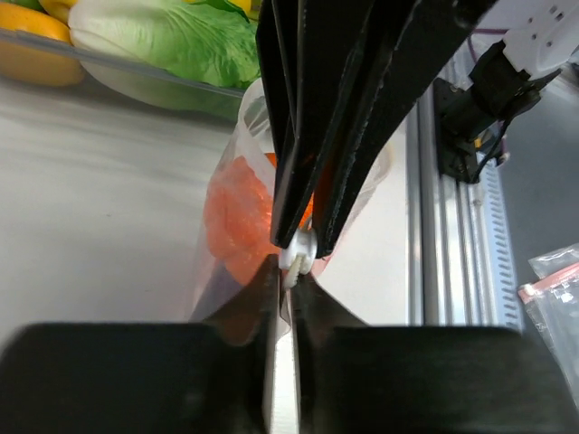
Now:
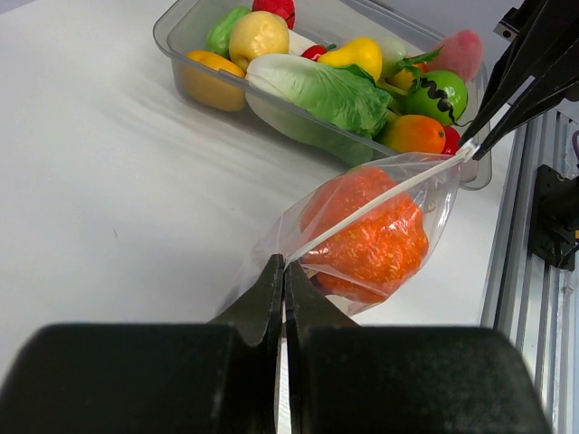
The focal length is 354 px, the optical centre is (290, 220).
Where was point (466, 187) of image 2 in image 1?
hidden
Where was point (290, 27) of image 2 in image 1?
out of view
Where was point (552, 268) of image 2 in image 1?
[461, 184]
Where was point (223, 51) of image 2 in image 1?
[29, 1]
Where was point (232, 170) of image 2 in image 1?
[94, 164]
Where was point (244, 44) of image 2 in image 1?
out of view
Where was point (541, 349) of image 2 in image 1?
[465, 267]
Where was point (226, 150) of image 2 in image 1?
[79, 139]
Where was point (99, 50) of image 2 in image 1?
out of view
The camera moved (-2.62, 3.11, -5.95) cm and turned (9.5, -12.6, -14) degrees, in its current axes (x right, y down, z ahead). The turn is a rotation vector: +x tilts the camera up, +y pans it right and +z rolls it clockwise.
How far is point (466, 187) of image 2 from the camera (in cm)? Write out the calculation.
In image 1: hidden, so can't triangulate
Depth by eye ~ 39.7 cm
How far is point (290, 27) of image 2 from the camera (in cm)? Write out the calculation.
In image 1: out of view, so can't triangulate
Depth by eye ~ 53.5 cm
